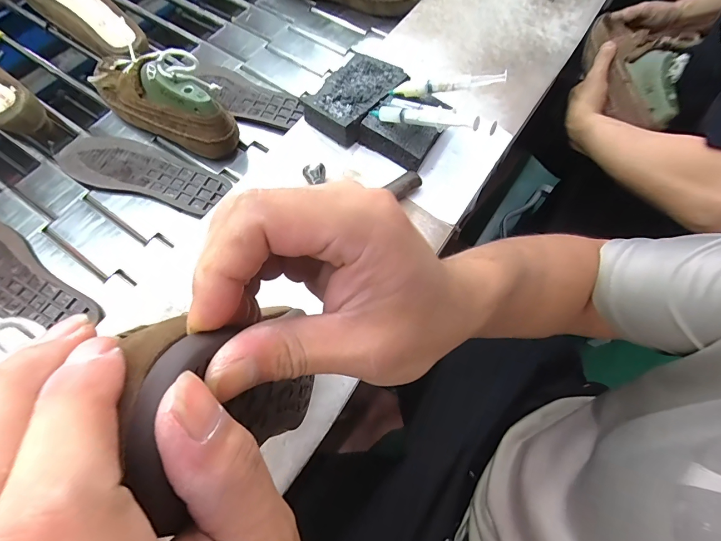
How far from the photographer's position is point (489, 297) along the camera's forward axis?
0.196m

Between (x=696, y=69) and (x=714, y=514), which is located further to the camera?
(x=696, y=69)

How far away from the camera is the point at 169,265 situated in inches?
18.20

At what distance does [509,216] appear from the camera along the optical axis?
1.241 metres

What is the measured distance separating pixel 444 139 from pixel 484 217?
0.894m

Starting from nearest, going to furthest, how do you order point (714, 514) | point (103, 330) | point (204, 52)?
1. point (714, 514)
2. point (103, 330)
3. point (204, 52)

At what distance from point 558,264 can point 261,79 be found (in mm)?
568

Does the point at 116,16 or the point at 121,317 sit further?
the point at 116,16

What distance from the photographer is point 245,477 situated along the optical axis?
0.103 meters

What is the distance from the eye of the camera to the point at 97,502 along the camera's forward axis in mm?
74

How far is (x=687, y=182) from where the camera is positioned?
375 millimetres

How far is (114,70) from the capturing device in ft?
1.724

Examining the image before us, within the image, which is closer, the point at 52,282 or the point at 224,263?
the point at 224,263

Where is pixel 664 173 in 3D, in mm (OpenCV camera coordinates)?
(327, -104, 389)

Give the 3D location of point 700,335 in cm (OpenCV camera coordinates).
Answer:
(22.9, 4.4, 24.3)

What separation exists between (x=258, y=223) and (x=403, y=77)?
438 mm

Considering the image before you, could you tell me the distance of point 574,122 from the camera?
523 mm

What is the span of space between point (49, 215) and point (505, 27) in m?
0.728

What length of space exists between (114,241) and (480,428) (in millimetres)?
520

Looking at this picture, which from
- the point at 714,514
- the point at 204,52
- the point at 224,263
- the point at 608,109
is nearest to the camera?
the point at 224,263

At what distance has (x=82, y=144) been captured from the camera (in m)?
0.531

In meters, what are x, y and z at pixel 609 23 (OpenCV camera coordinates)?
(0.395, -0.393, 0.575)

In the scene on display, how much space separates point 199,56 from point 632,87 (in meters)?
0.694
